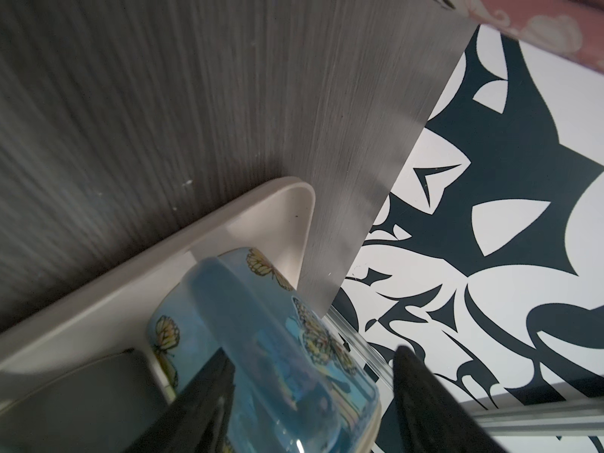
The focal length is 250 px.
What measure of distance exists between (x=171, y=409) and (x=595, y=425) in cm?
57.7

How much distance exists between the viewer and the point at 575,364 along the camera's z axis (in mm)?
371

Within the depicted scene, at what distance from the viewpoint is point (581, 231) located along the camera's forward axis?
28.4 centimetres

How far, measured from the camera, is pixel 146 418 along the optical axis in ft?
0.421

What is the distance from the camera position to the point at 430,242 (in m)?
0.445

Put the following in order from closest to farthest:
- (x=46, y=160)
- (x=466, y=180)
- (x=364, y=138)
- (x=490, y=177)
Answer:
(x=46, y=160) < (x=364, y=138) < (x=490, y=177) < (x=466, y=180)

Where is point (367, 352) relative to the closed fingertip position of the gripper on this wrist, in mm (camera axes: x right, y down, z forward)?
(210, 330, 727)

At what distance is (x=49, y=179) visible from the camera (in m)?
0.066

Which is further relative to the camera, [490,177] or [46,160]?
[490,177]

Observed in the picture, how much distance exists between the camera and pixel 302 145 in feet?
0.455

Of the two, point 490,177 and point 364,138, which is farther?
point 490,177

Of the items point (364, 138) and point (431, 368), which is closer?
point (364, 138)

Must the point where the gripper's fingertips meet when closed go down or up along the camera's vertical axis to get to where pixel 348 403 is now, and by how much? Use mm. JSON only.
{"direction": "down", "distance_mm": 25}

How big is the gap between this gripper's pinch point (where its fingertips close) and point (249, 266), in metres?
0.067

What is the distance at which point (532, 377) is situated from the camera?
0.438 metres

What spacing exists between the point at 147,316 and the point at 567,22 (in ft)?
0.676

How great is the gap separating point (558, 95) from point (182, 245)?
35.3 cm

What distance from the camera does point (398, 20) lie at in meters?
0.130

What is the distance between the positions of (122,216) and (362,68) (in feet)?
0.426

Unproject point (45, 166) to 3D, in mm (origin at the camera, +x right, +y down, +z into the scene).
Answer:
(-63, -14, 64)

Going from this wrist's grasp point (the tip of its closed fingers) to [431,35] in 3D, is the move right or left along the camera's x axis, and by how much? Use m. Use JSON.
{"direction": "right", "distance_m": 0.086}

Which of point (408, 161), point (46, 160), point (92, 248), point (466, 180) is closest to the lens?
point (46, 160)

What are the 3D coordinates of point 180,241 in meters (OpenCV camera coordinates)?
(-0.051, 0.006, 0.108)

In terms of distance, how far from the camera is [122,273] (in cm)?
9.8

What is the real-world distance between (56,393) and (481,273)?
495 millimetres

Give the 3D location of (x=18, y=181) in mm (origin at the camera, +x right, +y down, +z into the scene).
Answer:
(-67, -10, 62)

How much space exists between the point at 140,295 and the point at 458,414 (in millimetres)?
123
